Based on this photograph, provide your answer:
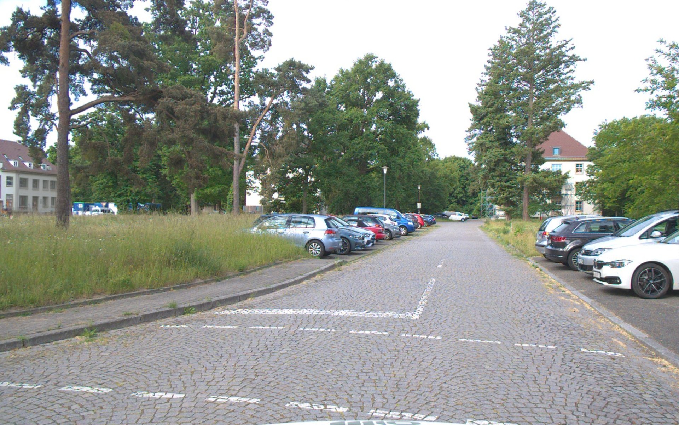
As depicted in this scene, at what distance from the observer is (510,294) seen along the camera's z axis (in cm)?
1135

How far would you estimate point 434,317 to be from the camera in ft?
28.3

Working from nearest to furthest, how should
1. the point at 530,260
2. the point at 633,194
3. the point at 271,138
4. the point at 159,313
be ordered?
the point at 159,313 < the point at 530,260 < the point at 633,194 < the point at 271,138

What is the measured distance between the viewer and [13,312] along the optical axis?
8142 mm

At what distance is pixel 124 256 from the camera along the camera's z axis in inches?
428

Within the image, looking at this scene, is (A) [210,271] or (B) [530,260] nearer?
(A) [210,271]

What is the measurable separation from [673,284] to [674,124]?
1047cm

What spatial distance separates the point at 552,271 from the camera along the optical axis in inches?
656

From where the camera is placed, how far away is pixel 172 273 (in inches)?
442

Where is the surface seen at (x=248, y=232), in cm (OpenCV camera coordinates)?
(-268, 61, 1590)

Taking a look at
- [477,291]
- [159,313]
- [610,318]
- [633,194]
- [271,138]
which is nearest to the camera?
[159,313]

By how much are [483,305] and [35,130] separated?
6920 centimetres

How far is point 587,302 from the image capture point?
11.1m

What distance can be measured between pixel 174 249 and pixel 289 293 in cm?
259

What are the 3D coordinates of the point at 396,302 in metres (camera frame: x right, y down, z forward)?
(0.90, 1.57, 10.10)

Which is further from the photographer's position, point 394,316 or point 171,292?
point 171,292

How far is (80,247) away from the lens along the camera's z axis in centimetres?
1080

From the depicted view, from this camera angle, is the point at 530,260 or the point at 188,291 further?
the point at 530,260

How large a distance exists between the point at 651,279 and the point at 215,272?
28.8ft

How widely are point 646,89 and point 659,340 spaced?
48.0ft

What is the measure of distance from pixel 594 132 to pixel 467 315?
1588 centimetres

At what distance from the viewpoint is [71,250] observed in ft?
36.0

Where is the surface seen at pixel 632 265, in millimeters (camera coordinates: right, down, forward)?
(5497, 1028, 10940)
